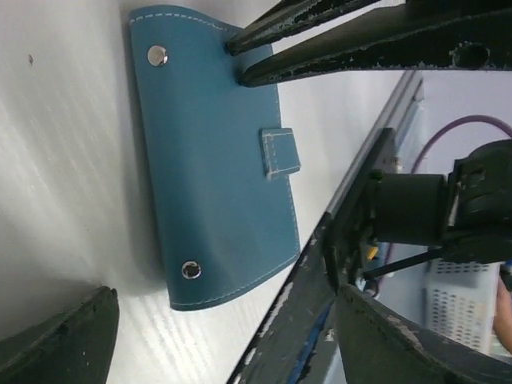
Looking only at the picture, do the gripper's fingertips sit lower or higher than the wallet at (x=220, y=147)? lower
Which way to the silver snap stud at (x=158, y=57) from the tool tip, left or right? left
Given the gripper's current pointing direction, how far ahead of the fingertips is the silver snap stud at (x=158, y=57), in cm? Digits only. 5.8
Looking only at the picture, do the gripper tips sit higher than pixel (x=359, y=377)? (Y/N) Y
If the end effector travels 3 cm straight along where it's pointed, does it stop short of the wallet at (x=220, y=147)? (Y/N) Y
